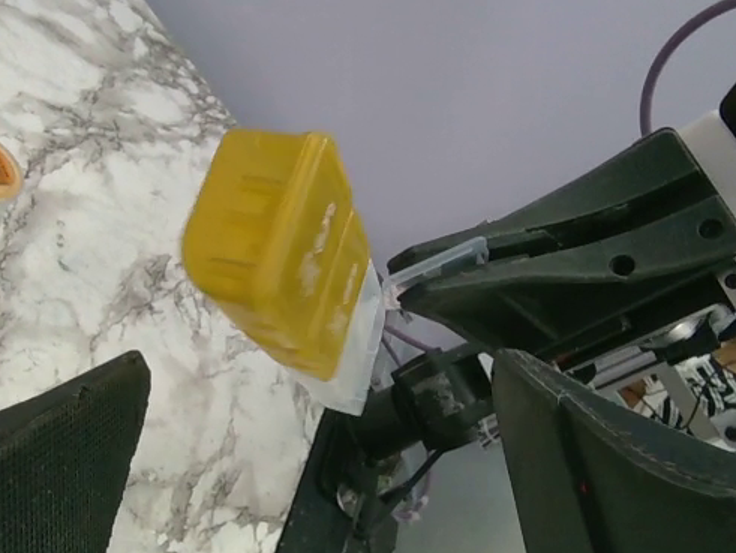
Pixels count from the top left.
Between the spot at pixel 320,307 and the spot at pixel 24,357, what's closest to the camera?
the spot at pixel 320,307
What's the distance to the spot at pixel 93,83 from the camera position (cm)? Round it. Spell it out.
fifty-two centimetres
What is the depth value of the spot at pixel 519,78 (cm)? Round it. Spell it out.
seventy-one centimetres
